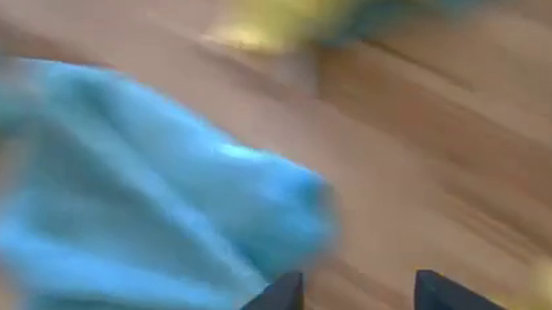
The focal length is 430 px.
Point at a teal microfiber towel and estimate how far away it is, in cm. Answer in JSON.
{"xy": [152, 219], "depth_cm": 23.4}
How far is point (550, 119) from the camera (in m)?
0.235
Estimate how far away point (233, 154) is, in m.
0.247
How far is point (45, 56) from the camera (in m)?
0.328
